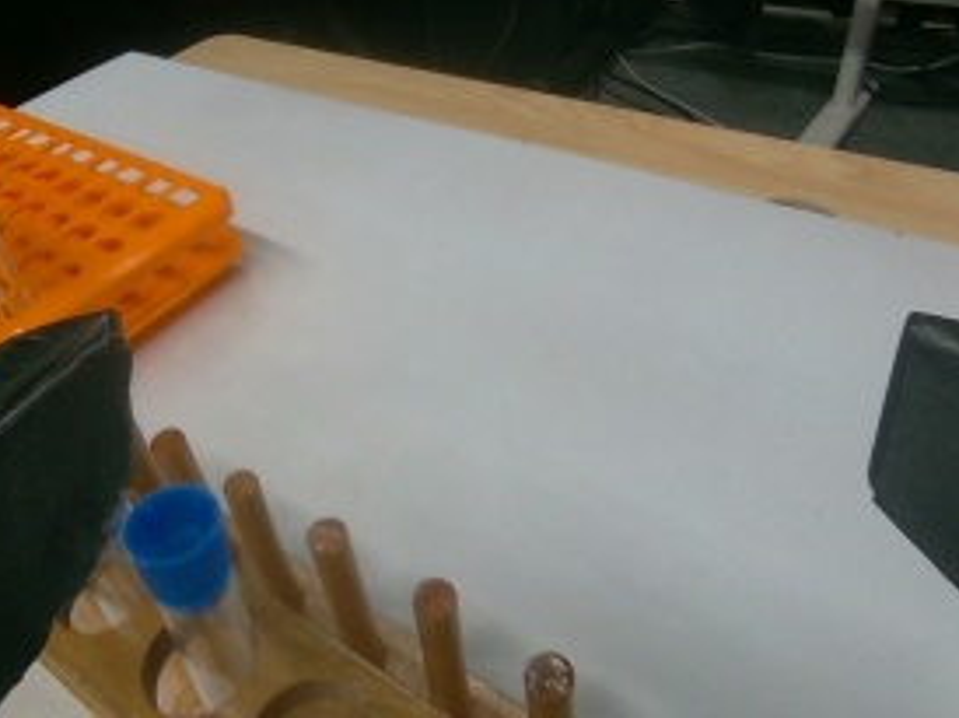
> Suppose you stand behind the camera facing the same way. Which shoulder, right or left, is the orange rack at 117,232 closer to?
Left
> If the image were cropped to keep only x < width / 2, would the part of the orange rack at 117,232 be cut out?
No
